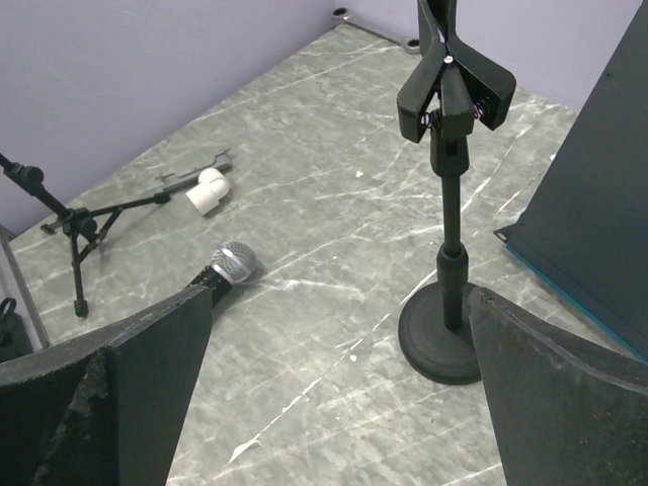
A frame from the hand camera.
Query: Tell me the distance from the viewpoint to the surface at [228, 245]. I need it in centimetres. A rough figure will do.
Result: 52 centimetres or so.
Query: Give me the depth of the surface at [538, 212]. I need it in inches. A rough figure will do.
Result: Estimated at 16 inches.
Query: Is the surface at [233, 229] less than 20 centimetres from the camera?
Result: No
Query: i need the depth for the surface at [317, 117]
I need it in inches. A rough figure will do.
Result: The camera is 27 inches from the surface at [317, 117].
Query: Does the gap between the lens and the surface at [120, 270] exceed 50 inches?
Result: No
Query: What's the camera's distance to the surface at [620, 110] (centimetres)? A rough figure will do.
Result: The camera is 33 centimetres from the surface at [620, 110].
